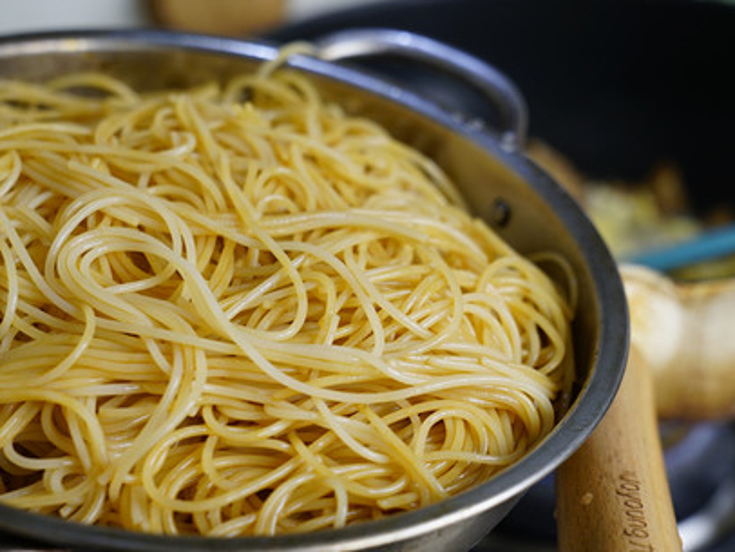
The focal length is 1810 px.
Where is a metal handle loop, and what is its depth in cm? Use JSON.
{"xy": [439, 60], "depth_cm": 62.7}
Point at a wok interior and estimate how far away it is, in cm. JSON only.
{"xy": [692, 93], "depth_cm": 86.4}
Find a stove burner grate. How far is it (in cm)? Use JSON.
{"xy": [714, 507], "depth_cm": 71.8}
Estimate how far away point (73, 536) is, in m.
0.48
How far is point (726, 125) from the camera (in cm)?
85.9
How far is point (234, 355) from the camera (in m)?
0.54
